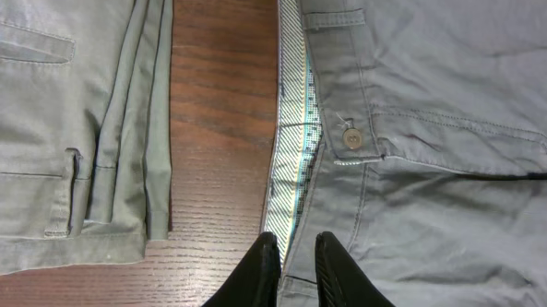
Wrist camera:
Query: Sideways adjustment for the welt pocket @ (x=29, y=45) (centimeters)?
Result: 15.8 centimeters to the left
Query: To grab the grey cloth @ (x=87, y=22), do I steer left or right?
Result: left
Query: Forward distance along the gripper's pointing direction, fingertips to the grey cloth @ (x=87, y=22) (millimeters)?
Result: 121 millimeters
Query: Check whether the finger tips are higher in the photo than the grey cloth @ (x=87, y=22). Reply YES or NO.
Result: NO
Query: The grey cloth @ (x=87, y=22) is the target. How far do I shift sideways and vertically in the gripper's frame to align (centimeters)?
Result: 12.7 centimeters to the left / 5.8 centimeters up
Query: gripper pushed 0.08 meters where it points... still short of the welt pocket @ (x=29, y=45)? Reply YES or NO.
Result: YES
